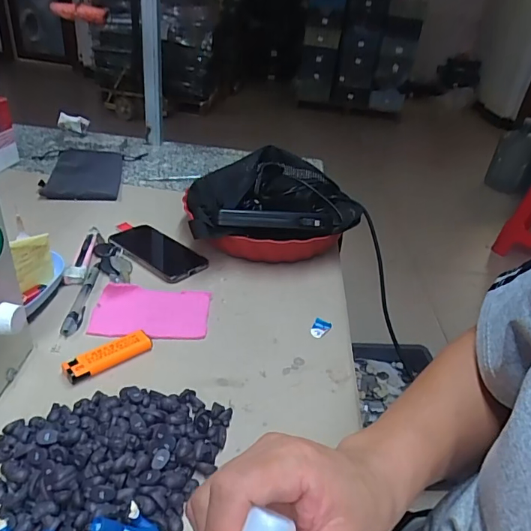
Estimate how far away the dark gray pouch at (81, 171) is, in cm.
80.2
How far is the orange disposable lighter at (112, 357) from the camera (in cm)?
41.8
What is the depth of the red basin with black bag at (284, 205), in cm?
64.5
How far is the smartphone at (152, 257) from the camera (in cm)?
58.9
